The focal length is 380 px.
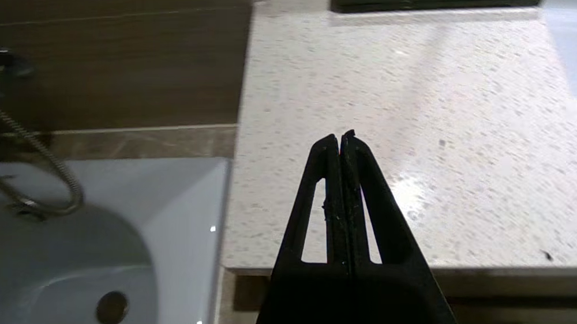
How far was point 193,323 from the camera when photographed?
0.504 m

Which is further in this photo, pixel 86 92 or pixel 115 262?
pixel 115 262

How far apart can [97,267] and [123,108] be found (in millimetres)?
507

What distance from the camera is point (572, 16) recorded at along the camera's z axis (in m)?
0.538

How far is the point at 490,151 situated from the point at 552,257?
98 millimetres

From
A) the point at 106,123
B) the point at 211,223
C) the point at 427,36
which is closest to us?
the point at 427,36

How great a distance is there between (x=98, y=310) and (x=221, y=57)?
2.497 feet

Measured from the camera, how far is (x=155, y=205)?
59.6 cm

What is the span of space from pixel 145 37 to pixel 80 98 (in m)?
0.198

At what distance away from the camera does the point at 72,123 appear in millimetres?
679

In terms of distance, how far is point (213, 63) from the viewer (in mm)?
538

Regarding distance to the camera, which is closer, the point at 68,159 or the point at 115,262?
the point at 68,159

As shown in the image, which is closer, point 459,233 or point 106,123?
point 459,233

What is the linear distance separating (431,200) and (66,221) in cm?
65.6

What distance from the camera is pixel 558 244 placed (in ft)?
0.897

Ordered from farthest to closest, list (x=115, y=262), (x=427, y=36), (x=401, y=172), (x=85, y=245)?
(x=115, y=262), (x=85, y=245), (x=427, y=36), (x=401, y=172)

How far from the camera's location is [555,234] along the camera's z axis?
0.910 ft

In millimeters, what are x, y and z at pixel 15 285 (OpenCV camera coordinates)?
(-614, 279, 855)

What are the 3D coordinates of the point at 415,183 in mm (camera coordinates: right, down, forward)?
(109, 18, 313)

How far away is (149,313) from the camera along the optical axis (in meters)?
0.908

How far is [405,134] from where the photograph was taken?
0.337m

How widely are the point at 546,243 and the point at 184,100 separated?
0.527 metres

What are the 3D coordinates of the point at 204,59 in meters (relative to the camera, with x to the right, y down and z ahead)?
(-0.118, -0.144, 0.530)
